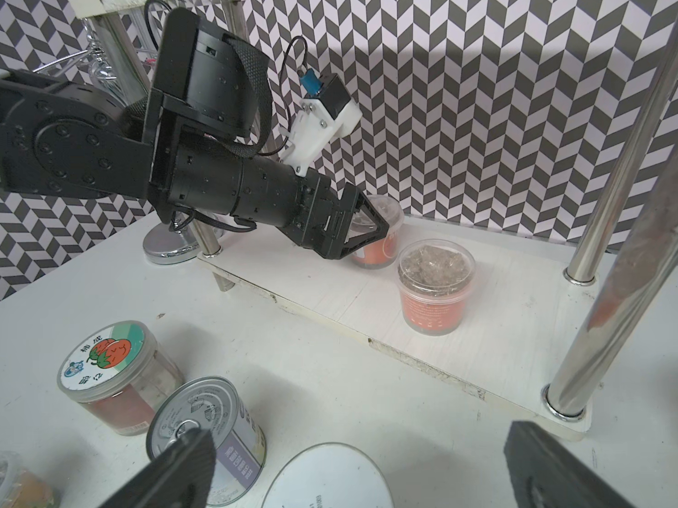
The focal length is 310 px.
- Is the spot at (123, 270) less than 0.4 metres out from the lens?
- no
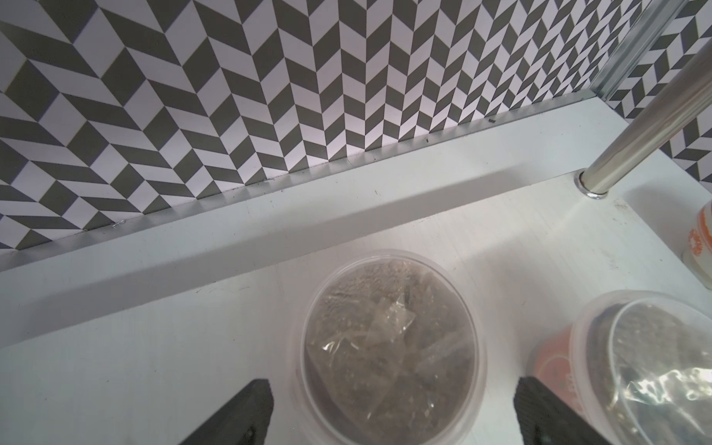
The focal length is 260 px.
- Is the spot at (500, 392) less than 0.3 metres out from the lens?
- yes
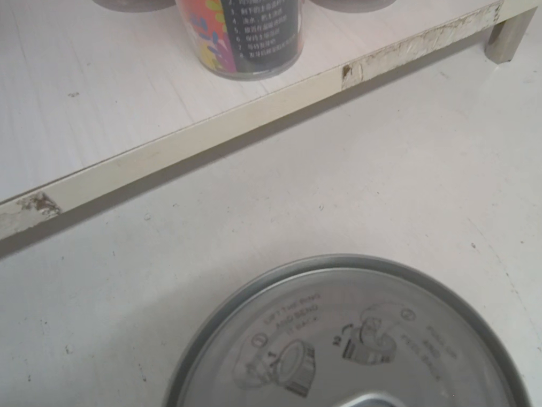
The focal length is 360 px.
- Is the spot at (539, 212) less than 0.4 metres out from the lens?
- yes
